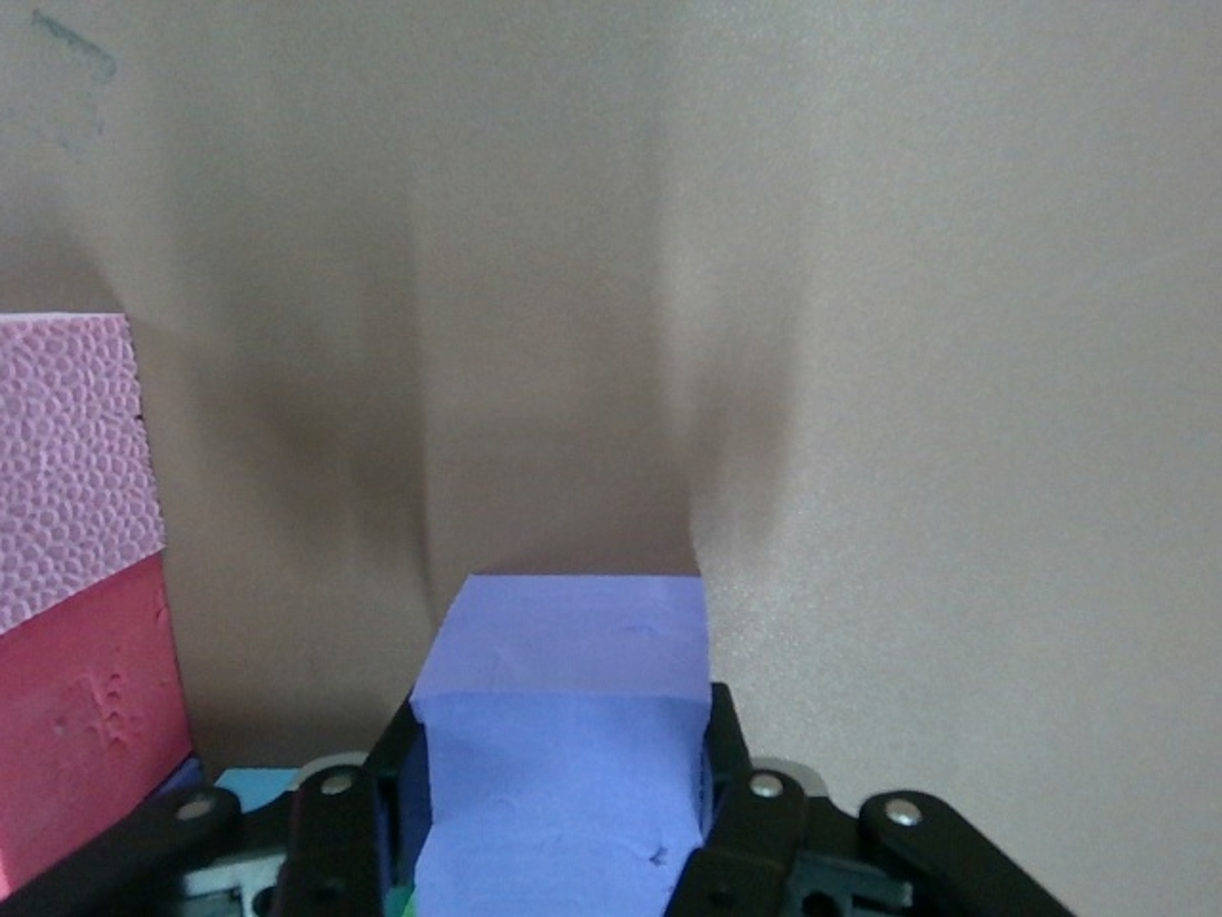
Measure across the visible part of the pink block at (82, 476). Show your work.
Actual size ≈ 6.1 cm
Edge pixels: (82, 316), (82, 589)
Apparent size = 589 − 316 = 273 px
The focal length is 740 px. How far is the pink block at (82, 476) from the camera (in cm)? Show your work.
Distance = focal length × actual size ÷ apparent size = 740 × 6.1 ÷ 273 = 16.5 cm
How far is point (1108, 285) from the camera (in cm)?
16.5
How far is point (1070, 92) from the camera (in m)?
0.156
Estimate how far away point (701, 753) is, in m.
0.136
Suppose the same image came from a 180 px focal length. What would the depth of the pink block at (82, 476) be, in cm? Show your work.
Distance = focal length × actual size ÷ apparent size = 180 × 6.1 ÷ 273 = 4.0 cm
